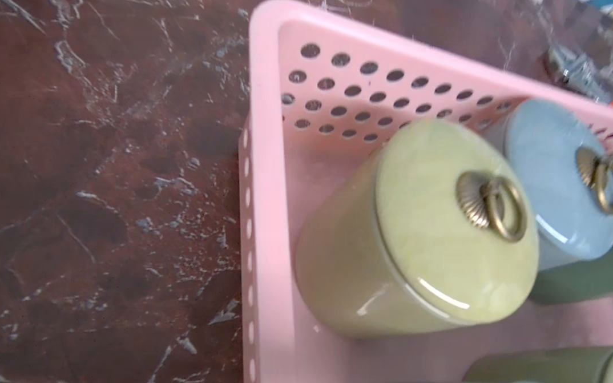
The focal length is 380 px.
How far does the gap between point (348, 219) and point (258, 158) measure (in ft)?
0.151

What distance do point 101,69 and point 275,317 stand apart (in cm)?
16.4

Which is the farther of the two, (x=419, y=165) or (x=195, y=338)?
(x=195, y=338)

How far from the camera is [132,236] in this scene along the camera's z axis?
18.1 centimetres

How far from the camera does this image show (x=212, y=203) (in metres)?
0.202

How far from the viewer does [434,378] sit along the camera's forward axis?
21.3 centimetres

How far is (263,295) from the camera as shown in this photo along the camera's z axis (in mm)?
110

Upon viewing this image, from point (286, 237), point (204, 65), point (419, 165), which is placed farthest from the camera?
point (204, 65)

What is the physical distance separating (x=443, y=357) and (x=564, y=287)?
3.80 inches

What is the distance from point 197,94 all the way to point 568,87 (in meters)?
0.368

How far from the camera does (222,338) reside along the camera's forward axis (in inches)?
7.03

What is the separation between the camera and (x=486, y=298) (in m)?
0.132

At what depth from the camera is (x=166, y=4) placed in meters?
0.238

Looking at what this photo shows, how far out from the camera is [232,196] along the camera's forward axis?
20.8 cm

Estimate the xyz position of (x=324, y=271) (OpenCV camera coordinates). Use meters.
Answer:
(0.008, 0.035, 0.172)

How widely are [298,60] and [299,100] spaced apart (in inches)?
1.00

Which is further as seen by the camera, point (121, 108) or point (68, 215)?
point (121, 108)

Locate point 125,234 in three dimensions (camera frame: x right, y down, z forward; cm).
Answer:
(-8.4, 2.0, 18.0)

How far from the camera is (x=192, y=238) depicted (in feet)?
0.627

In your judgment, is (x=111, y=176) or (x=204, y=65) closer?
(x=111, y=176)

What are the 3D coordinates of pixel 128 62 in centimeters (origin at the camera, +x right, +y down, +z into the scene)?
(-9.4, -6.2, 21.4)

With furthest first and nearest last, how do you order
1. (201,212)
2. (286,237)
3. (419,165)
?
(201,212) > (419,165) > (286,237)

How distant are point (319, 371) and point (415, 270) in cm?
9.1
